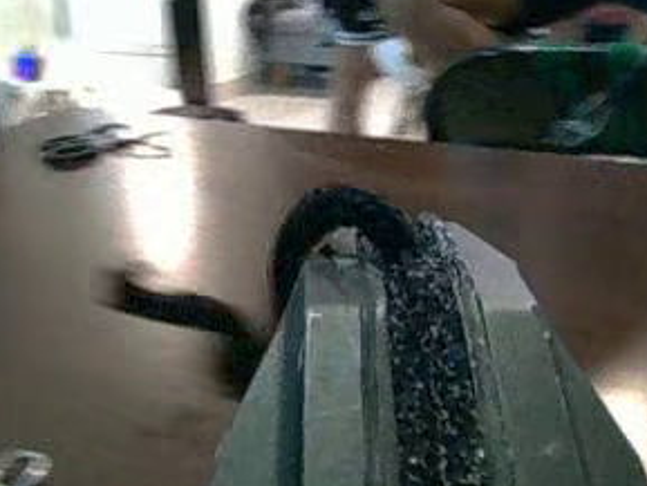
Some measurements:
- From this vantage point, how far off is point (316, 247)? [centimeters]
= 11.0
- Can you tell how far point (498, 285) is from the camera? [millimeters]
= 92
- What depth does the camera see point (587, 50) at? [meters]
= 1.021
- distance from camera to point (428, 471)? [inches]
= 3.0
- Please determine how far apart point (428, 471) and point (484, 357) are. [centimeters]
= 1.3
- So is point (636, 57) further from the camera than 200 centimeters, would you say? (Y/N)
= N
